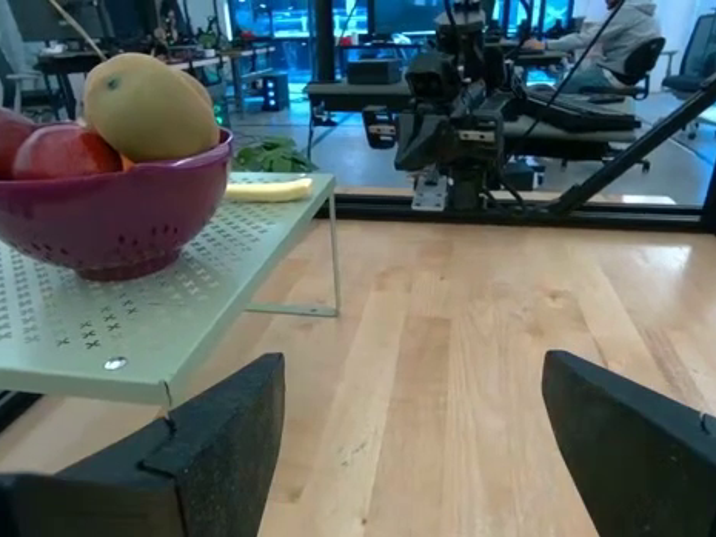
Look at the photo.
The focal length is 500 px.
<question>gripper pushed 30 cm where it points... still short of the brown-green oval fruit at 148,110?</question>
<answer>no</answer>
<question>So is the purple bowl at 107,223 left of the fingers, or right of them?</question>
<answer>left</answer>
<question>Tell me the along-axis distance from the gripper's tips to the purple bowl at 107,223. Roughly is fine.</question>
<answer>approximately 13 cm</answer>
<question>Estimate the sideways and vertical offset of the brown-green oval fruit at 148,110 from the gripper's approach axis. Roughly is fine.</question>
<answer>11 cm to the left, 5 cm up</answer>
